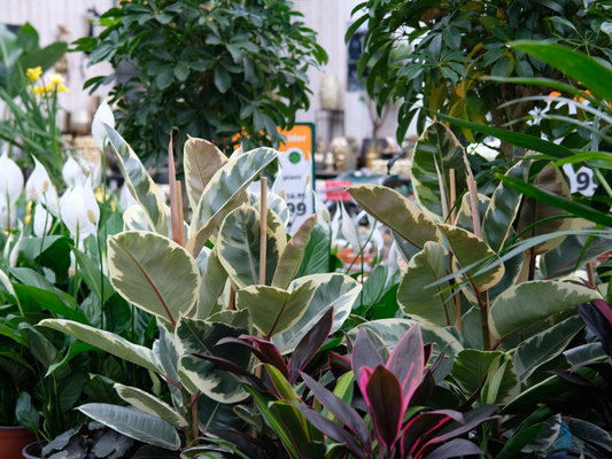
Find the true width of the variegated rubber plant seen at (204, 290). about 1.6 ft
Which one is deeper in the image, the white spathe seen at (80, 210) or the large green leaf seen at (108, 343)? the white spathe
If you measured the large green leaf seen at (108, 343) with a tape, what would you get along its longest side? about 0.6 ft
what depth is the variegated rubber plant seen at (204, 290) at about 4.4 ft
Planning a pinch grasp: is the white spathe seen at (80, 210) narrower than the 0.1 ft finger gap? no
